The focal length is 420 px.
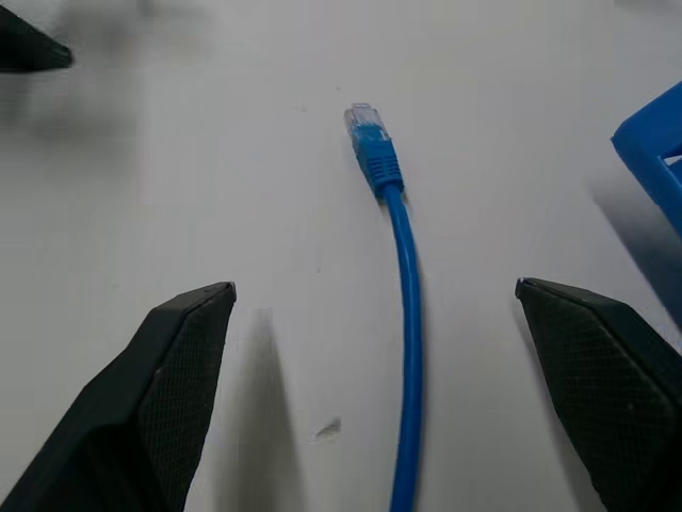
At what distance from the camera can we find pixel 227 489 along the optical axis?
99 millimetres

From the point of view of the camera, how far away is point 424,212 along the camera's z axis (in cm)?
14.1

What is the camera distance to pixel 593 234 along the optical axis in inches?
5.28

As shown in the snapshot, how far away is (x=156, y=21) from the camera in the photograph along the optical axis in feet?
0.66

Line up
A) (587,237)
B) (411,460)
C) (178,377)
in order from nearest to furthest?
1. (178,377)
2. (411,460)
3. (587,237)

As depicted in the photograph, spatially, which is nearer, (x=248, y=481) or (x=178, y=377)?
(x=178, y=377)

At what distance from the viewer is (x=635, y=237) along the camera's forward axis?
13.3cm

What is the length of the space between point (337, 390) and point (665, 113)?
0.11 metres

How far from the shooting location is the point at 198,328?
0.08m

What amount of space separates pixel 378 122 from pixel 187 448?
0.12 metres

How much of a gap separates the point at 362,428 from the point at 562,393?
46mm

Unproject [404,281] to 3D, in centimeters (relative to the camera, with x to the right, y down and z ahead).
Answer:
(1.9, 0.7, 11.8)

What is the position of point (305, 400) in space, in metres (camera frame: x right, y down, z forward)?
(-0.008, 0.037, 0.108)

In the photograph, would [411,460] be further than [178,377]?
Yes

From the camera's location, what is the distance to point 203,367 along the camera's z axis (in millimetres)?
80

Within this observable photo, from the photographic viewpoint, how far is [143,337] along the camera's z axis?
70mm

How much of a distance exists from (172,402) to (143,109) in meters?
0.14
